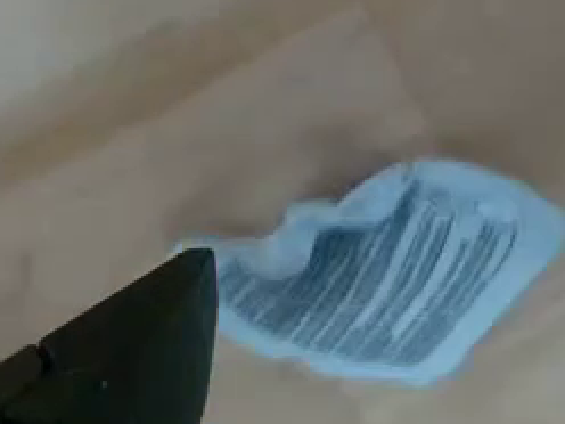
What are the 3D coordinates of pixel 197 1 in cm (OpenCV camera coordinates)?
(-1.3, -3.2, 11.1)

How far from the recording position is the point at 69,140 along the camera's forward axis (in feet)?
0.414

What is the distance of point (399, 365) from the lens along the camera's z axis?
0.134 m

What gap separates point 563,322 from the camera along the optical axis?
0.431 ft

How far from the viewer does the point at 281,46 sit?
114mm

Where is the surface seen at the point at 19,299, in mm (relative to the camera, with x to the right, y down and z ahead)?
(-49, 16, 144)

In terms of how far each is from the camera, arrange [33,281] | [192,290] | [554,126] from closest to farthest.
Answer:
[192,290] < [554,126] < [33,281]

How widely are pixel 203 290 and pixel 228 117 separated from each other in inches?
1.34

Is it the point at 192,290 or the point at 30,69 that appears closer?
the point at 192,290

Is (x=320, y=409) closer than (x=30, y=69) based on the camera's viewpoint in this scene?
No

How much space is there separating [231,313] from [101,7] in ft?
0.183

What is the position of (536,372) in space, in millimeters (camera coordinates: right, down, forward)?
(48, 30, 138)

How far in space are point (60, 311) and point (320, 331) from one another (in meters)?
0.050

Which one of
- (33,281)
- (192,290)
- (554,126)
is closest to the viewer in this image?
(192,290)

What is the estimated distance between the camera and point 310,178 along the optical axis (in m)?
0.126

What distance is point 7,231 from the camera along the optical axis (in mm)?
137

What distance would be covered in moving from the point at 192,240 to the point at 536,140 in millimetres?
61

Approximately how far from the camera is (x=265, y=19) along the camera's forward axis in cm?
11.2

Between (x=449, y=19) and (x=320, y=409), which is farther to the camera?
(x=320, y=409)

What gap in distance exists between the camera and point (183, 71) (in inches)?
4.64

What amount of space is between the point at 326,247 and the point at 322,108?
0.023 metres

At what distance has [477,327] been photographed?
5.08 inches
